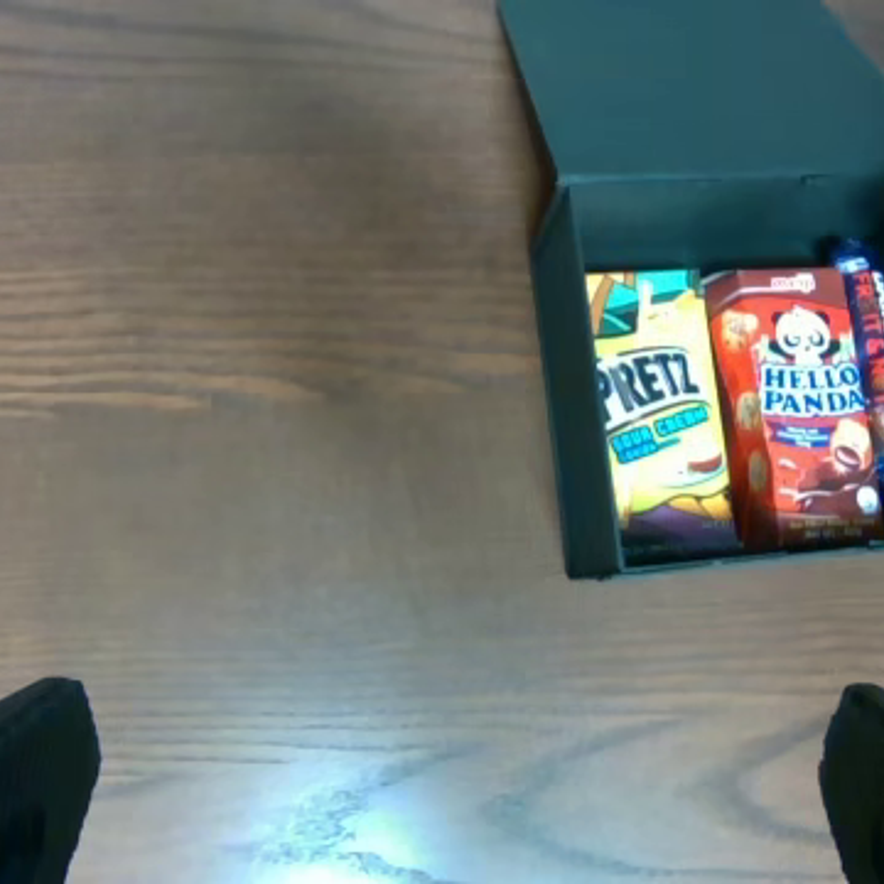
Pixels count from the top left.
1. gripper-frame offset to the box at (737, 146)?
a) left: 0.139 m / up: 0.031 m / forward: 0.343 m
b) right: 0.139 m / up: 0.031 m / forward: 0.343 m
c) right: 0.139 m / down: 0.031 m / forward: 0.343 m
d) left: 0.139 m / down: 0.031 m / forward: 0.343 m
b
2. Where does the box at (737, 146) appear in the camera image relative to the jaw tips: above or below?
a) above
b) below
a
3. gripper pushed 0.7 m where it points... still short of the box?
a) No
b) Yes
a
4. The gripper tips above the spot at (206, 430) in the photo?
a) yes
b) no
b
